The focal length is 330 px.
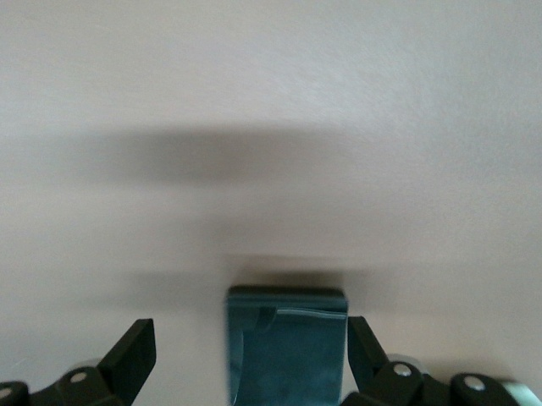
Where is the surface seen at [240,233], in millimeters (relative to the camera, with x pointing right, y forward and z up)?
(-19, 194, -17)

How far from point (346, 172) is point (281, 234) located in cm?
5.2

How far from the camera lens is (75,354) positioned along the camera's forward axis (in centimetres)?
21.7

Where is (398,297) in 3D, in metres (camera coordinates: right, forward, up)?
(0.077, 0.200, -0.057)

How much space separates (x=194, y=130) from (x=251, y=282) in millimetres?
96

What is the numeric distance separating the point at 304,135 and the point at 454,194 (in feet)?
0.30

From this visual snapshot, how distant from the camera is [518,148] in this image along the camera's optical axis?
176 millimetres

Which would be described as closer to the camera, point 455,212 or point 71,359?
point 455,212

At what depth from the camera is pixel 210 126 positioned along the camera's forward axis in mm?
179

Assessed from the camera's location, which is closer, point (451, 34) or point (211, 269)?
point (451, 34)

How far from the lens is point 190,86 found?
0.573 feet

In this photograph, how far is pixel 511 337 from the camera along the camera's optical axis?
20.3 centimetres

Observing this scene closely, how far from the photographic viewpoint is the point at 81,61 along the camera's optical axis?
0.568 ft

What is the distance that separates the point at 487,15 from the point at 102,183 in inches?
8.76

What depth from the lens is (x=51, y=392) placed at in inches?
3.96

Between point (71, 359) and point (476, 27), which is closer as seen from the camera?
point (476, 27)

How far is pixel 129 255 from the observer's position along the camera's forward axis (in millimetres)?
199
